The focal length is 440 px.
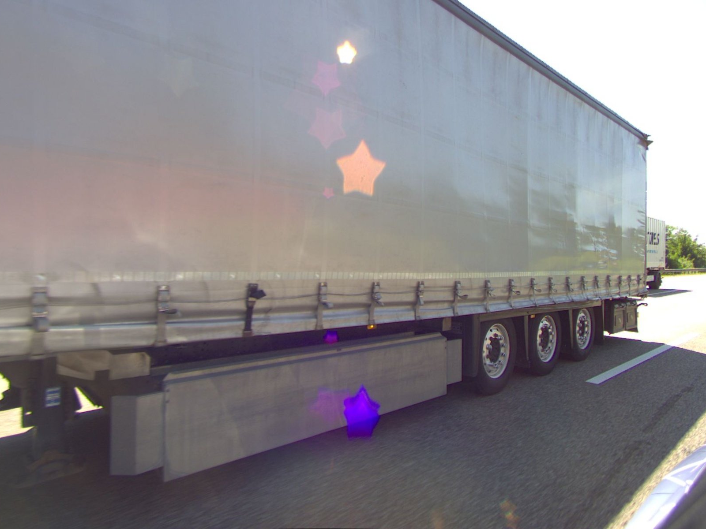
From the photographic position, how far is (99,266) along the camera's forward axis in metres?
2.02

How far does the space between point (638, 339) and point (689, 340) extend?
87 centimetres

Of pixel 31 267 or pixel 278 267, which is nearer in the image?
pixel 31 267

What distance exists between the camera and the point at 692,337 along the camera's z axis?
29.3 ft

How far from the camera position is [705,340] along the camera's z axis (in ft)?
27.8

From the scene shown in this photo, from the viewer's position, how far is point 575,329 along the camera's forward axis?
258 inches

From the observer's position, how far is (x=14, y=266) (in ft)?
6.03

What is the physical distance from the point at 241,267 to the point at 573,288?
516cm

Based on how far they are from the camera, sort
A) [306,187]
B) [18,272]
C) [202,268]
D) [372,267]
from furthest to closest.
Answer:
[372,267] > [306,187] > [202,268] > [18,272]

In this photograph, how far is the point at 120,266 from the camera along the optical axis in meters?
2.09

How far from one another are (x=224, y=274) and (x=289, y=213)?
0.70 m

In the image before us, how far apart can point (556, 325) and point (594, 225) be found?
67.5 inches

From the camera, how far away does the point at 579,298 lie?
6197 mm

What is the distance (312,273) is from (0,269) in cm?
167

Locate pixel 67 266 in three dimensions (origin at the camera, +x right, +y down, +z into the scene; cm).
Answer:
(-131, 1, 193)

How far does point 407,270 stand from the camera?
355cm

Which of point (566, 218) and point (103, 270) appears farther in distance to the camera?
point (566, 218)

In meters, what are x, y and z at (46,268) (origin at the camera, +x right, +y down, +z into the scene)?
(-1.37, 0.02, 1.88)

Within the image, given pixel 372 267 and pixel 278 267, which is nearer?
pixel 278 267

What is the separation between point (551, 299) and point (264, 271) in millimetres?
4295

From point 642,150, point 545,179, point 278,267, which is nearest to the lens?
point 278,267

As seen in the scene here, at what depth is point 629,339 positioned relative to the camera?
8.44 m

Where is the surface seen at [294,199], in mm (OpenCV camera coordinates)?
(-396, -421, 2904)
